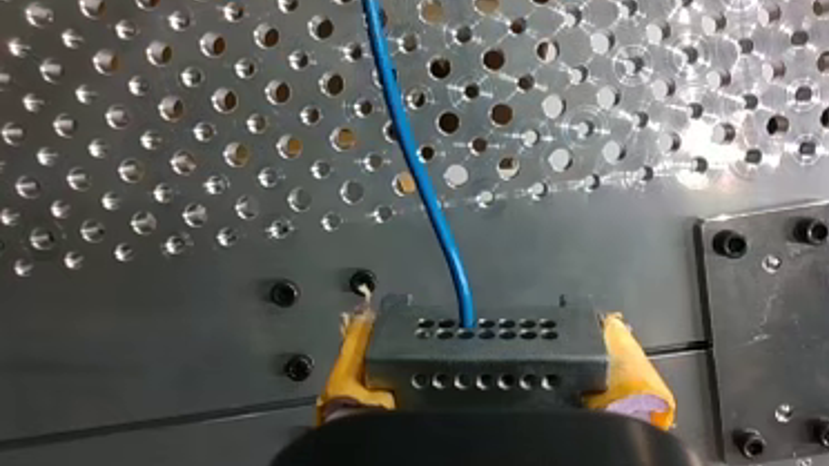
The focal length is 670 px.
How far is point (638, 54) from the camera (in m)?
0.245
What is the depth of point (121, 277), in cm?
26.0
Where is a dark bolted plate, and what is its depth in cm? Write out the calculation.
Position in the image: (774, 335)
Endpoints: (764, 209), (783, 457)
Apparent span = √((783 − 764)² + (457 − 209)²) = 249 px
Real span ≈ 9.9 cm
Distance = focal length × real span / apparent span = 670 × 9.9 / 249 = 26.6 cm
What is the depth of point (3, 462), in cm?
27.2
